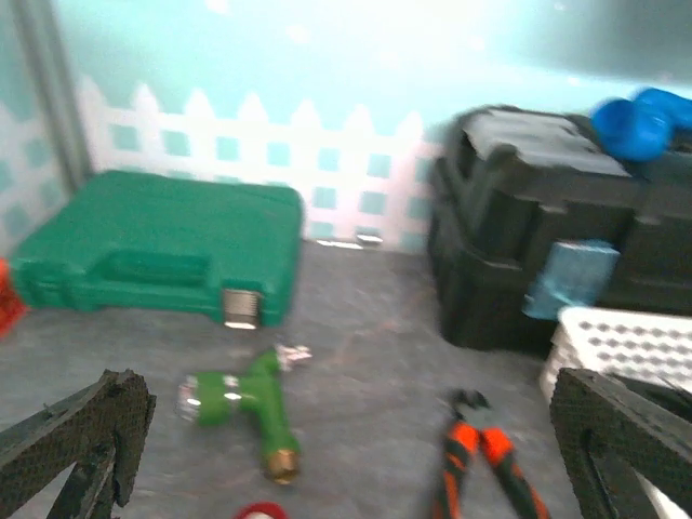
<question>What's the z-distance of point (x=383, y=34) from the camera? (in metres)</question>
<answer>0.436m.</answer>
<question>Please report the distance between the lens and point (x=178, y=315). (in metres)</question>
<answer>0.414m.</answer>
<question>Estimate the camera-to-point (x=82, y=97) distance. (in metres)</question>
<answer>0.463m.</answer>
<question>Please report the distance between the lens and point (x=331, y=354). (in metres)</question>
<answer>0.391m.</answer>
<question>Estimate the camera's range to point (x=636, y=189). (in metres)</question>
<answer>0.314m.</answer>
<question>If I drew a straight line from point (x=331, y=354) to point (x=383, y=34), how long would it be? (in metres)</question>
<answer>0.330m.</answer>
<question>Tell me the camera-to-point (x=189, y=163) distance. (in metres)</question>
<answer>0.509m.</answer>
